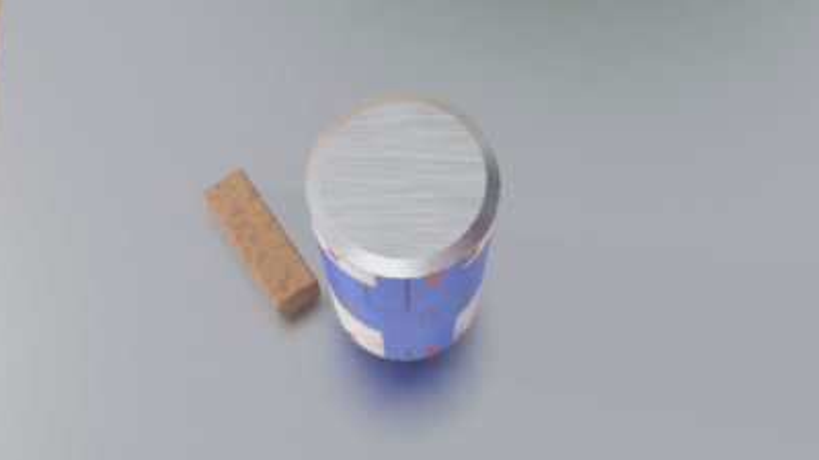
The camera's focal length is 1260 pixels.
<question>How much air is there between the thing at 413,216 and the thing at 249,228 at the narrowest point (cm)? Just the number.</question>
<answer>0.4</answer>
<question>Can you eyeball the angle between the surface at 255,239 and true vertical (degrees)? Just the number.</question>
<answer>90</answer>
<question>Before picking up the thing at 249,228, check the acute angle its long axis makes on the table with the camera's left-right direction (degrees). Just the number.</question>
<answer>55</answer>
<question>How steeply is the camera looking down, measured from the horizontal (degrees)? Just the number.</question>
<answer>74</answer>
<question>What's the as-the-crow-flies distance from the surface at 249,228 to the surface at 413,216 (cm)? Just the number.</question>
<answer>13.1</answer>
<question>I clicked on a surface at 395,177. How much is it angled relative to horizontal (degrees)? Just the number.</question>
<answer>0</answer>
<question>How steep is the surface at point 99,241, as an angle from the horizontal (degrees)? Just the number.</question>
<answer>0</answer>
